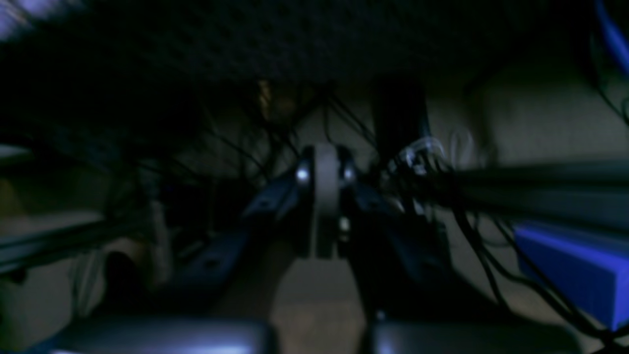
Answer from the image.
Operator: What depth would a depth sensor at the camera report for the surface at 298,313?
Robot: About 898 mm.
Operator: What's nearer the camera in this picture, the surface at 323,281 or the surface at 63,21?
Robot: The surface at 63,21.
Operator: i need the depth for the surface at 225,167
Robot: About 812 mm.
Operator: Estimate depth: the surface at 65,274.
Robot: About 835 mm.
